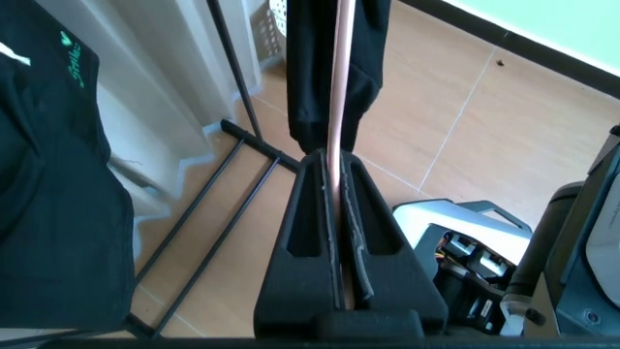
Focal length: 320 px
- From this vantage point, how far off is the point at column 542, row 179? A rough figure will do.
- Around 122cm.
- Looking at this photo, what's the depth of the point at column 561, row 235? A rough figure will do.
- That's 32cm.
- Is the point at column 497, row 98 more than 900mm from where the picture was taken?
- Yes.
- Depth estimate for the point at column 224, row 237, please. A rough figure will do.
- Its depth is about 119cm.
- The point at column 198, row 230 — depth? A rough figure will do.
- About 121cm.
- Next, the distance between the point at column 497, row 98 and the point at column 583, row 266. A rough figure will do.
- Somewhere around 131cm.
